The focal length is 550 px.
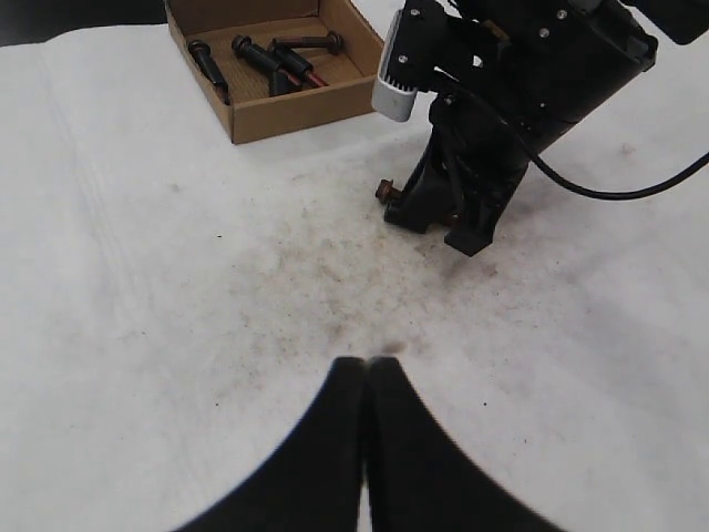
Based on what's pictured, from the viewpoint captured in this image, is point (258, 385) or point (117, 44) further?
point (117, 44)

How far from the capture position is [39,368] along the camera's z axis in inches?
12.37

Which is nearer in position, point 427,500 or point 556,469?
point 427,500

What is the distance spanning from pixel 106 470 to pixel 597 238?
38.9 cm

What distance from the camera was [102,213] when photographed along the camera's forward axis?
15.03 inches

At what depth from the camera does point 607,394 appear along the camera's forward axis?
1.221ft

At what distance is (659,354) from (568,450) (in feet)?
0.373

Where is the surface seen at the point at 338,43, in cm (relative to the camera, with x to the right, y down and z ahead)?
(-1.6, -19.0, 52.4)

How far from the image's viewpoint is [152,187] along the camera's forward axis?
0.402m

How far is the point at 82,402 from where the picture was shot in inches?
12.11

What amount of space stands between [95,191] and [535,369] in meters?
0.330

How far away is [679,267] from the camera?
45.3cm

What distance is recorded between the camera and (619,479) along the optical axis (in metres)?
0.339

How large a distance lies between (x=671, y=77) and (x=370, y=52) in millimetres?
361

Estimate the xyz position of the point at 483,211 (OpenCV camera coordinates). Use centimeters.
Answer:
(7.8, -1.9, 33.1)

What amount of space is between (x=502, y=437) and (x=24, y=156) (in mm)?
380

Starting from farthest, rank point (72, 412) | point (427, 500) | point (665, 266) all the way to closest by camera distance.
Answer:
point (665, 266), point (72, 412), point (427, 500)

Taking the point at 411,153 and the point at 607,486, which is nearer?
the point at 607,486

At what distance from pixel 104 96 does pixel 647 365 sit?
461 mm

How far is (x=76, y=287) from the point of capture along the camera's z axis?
0.347 meters

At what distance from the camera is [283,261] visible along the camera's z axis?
386 mm

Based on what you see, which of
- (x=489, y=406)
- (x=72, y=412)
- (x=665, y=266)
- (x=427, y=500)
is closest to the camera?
(x=427, y=500)

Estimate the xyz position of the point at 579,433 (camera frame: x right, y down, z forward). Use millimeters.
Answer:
(143, 122, 351)
